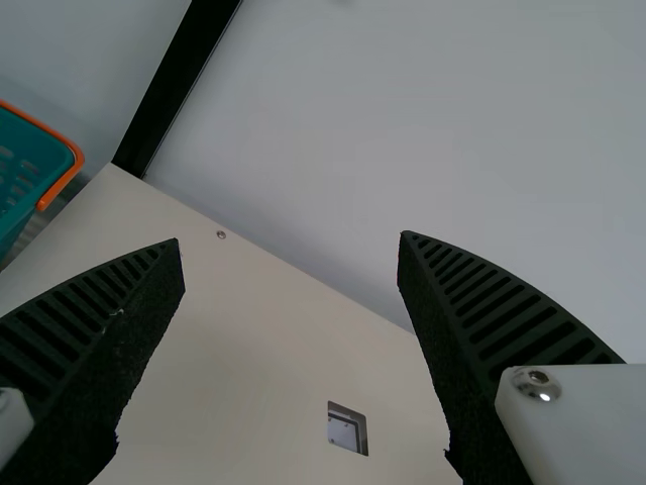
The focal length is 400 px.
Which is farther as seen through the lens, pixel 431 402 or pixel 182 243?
pixel 431 402

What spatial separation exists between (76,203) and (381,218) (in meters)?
0.406

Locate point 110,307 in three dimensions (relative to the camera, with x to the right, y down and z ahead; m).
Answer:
(-0.052, 0.017, 0.095)

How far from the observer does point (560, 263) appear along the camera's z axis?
66.3 cm

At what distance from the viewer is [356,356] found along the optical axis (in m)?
0.564

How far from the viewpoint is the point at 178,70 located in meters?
0.445

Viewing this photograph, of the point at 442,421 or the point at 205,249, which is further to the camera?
the point at 442,421

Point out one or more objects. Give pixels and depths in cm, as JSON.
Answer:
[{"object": "teal basket", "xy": [25, 173], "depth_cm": 42.2}]

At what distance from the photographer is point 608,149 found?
21.42 inches

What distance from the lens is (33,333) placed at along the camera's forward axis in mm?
81

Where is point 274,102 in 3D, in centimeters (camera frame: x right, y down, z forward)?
(-6.4, -17.3, 50.9)

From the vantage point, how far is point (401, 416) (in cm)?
54.2

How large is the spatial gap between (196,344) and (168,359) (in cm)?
3.6

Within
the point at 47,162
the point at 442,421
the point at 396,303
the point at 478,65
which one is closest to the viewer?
the point at 47,162

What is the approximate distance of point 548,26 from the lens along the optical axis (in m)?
0.460

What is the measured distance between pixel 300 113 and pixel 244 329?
28.3cm

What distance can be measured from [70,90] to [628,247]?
33.70 inches

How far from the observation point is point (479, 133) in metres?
0.534
